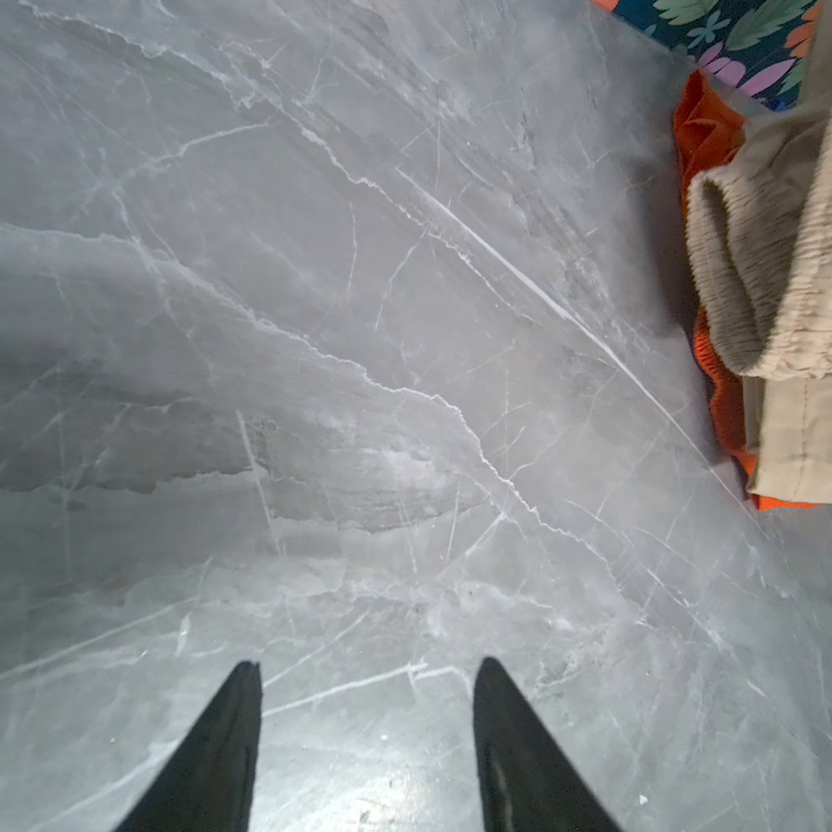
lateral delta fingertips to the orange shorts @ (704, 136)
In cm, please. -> 25.7 right
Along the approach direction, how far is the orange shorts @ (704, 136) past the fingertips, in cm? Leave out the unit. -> 33.8
